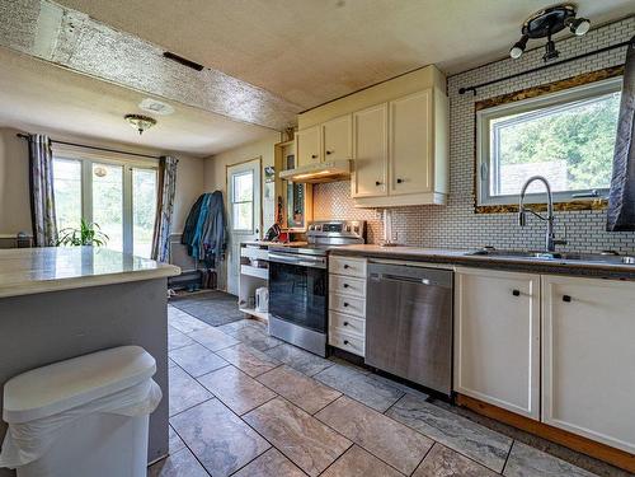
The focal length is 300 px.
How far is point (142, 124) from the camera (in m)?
3.357
